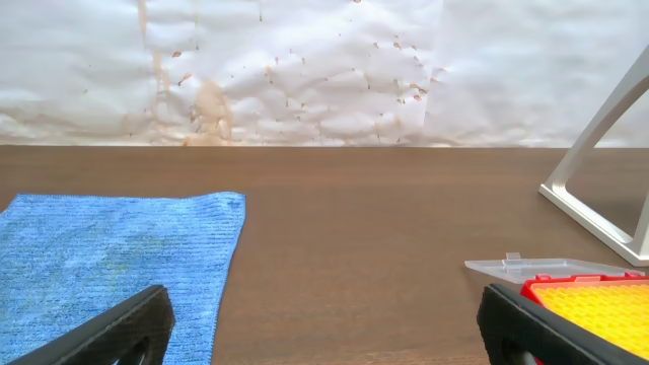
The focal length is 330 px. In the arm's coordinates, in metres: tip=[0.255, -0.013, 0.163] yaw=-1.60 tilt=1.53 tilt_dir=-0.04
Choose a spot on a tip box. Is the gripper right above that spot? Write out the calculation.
Tip box: at (593, 302)
Where the gripper would land: below the image
Error right in the image: about 0.209 m
Error up in the image: about 0.117 m
Image right, in the arm's axes = (cos(yaw), sin(yaw)) = (cos(-1.60), sin(-1.60)) = (-0.029, -1.000)
Image up, in the arm's axes = (-sin(yaw), cos(yaw)) = (1.000, -0.029)
Move = error right * image right + error up * image up = 0.209 * (-0.029, -1.000) + 0.117 * (1.000, -0.029) = (0.111, -0.212) m
Goal = tip + move = (0.255, -0.013) + (0.111, -0.212) = (0.366, -0.225) m
Length of the move = sqrt(0.111^2 + (-0.212)^2) = 0.239 m
Lined up (within 0.02 m)? 0.239 >= 0.02, so no
